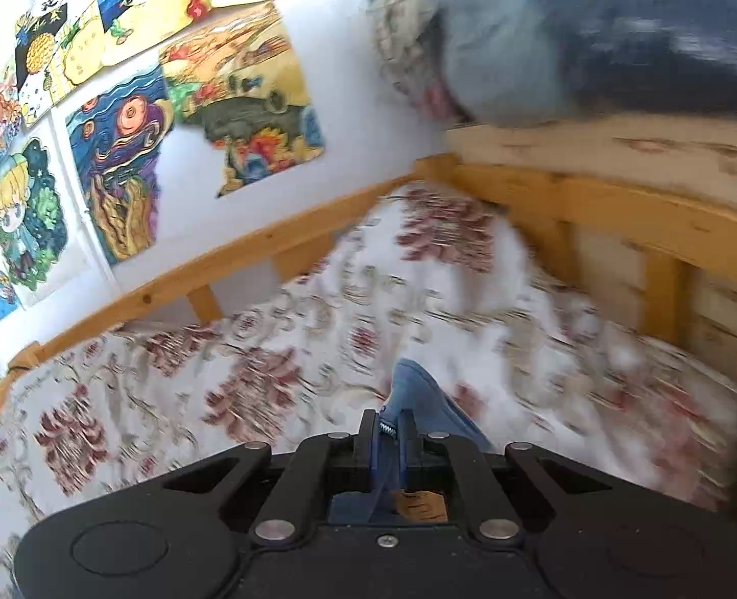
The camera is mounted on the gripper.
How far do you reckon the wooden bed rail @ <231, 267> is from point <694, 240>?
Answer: They're about 28 inches apart.
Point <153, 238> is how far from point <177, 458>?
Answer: My estimate is 19 inches.
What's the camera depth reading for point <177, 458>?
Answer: It's about 17 inches away.
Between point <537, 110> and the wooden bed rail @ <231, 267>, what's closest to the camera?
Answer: Point <537, 110>, by the look of it.
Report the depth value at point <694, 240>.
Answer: Approximately 9 inches.
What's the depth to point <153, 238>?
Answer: About 28 inches.
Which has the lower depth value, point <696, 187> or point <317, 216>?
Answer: It's point <696, 187>.
